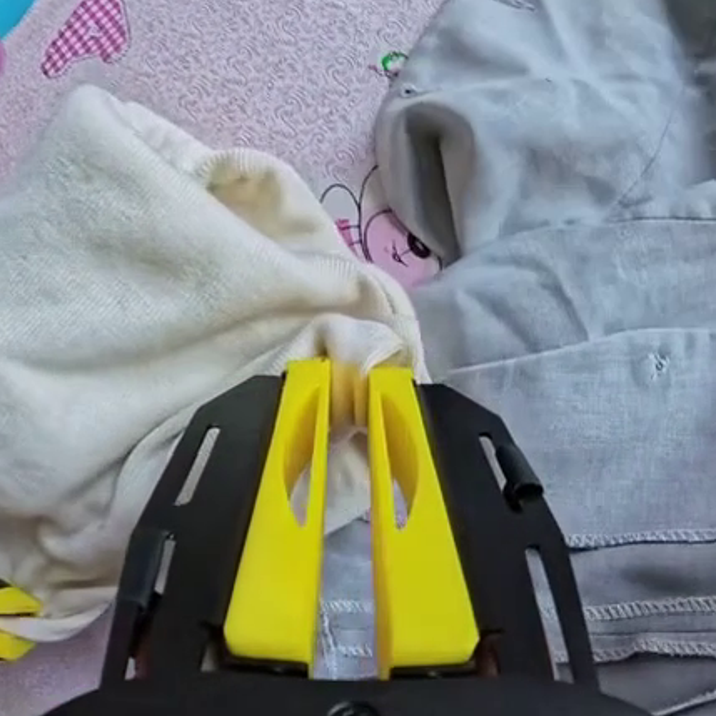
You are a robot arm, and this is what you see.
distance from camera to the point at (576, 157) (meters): 0.23
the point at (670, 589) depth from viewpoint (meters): 0.18
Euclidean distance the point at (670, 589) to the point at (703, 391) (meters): 0.11
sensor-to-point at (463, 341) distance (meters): 0.24
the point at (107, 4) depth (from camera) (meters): 0.31
